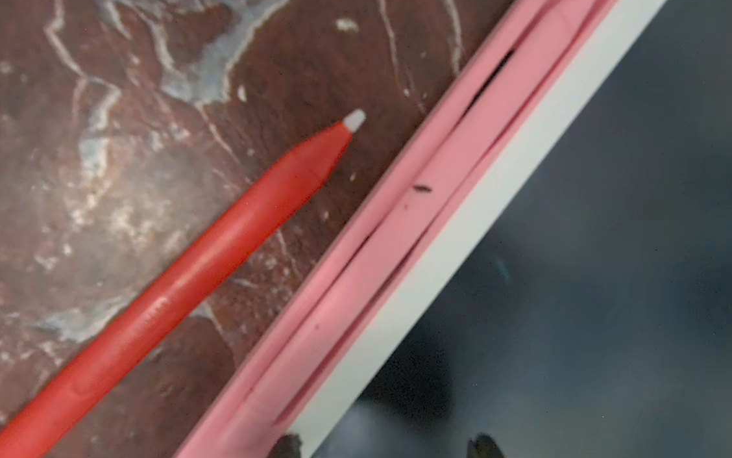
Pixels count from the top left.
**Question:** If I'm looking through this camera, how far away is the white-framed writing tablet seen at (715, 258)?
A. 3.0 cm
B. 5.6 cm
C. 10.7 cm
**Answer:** C

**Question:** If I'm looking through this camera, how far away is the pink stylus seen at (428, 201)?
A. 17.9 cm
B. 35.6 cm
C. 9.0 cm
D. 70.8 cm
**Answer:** C

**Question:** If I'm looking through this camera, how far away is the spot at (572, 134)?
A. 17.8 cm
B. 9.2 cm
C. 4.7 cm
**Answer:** B

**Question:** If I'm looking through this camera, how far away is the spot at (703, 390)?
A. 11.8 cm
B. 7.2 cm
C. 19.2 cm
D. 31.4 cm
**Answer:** A

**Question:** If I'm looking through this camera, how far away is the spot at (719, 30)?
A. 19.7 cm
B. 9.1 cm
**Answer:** B

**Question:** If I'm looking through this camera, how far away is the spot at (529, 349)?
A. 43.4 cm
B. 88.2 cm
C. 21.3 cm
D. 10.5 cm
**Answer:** D

